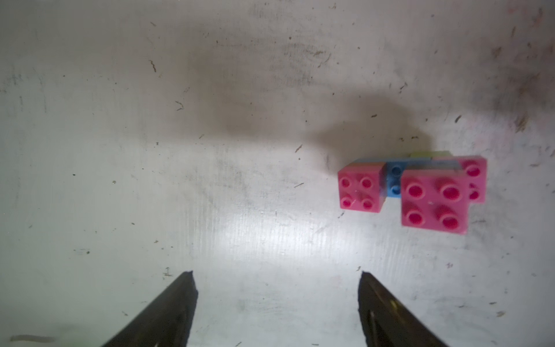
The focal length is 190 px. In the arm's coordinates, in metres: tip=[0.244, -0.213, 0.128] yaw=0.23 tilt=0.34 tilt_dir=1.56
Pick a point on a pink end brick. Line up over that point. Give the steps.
Pink end brick: at (363, 186)
Going straight down, the gripper lands at: (267, 206)
Offset right in the image ≈ 0.073 m
Offset up in the image ≈ 0.032 m
Image right, in the arm's axes = (cos(yaw), sin(yaw)) = (cos(0.23), sin(0.23)) = (0.974, 0.228)
Image up, in the arm's axes = (-sin(yaw), cos(yaw)) = (-0.228, 0.974)
Move = offset right × image right + offset up × image up = 0.073 × (0.974, 0.228) + 0.032 × (-0.228, 0.974) = (0.064, 0.048) m
Target = tip + move = (0.244, -0.213) + (0.064, 0.048) = (0.308, -0.165) m
Distance to move = √(0.064² + 0.048²) = 0.080 m
Lined up already (within 0.02 m)? 0.080 ≥ 0.02, so no
